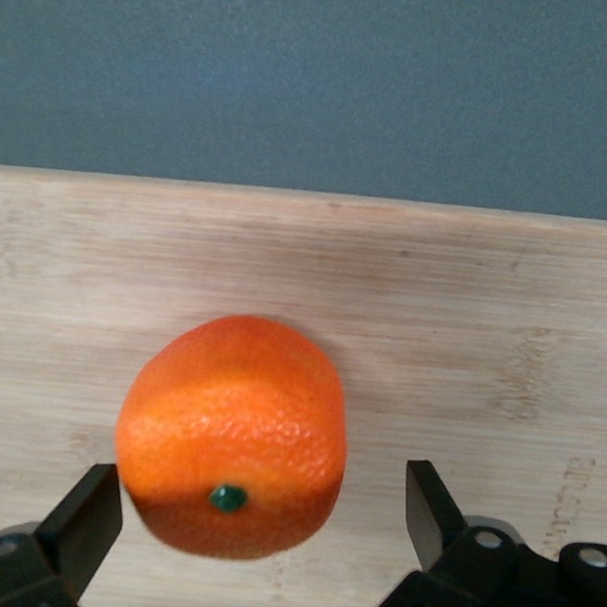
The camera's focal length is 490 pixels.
**sideways + vertical offset from gripper axis to the wooden cutting board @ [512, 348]
Measure in cm.**
Right by 8.4 centimetres, up by 4.8 centimetres.

**How far must the fingertips go to be at the orange? Measure in cm.**
5.5 centimetres.

